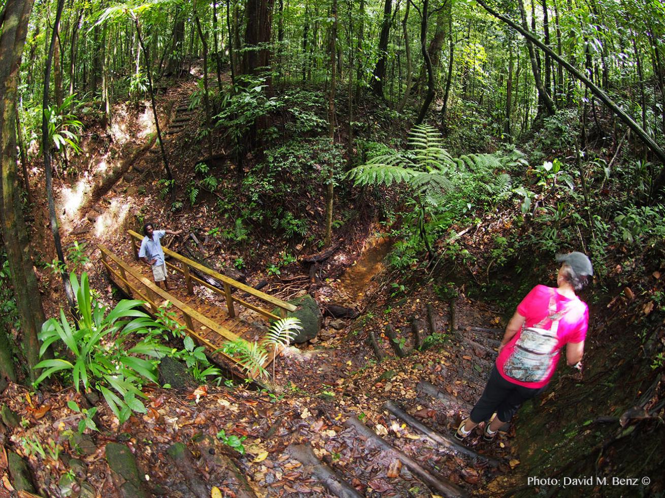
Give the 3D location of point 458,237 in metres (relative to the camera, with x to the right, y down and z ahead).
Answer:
(2.02, -0.18, 6.12)

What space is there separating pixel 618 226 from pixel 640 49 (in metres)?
3.06

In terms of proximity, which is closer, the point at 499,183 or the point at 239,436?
the point at 239,436

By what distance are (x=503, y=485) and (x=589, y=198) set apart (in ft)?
12.4

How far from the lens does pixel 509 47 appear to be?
26.6 ft

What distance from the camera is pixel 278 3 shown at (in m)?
11.4

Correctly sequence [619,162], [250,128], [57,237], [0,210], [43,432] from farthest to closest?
[250,128]
[619,162]
[57,237]
[0,210]
[43,432]

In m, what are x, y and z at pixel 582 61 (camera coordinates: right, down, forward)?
(3.73, -2.80, 5.67)

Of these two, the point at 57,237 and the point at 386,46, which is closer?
the point at 57,237

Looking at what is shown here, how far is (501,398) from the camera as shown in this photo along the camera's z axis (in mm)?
3117

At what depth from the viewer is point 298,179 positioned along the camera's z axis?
9680 mm

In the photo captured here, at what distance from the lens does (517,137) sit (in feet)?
34.2

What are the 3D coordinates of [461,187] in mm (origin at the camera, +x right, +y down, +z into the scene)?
(2156, -1021, 6344)

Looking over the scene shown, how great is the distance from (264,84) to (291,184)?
250cm

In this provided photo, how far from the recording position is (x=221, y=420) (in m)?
3.38

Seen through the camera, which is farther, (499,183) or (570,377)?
(499,183)

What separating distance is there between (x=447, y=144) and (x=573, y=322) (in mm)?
9161

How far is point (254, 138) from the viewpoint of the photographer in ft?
33.6

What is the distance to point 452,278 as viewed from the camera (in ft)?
19.3

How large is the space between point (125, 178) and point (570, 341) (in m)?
12.1

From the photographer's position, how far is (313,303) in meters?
7.18

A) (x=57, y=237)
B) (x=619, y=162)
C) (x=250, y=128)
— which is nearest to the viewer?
(x=57, y=237)

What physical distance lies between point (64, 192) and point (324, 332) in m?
9.02
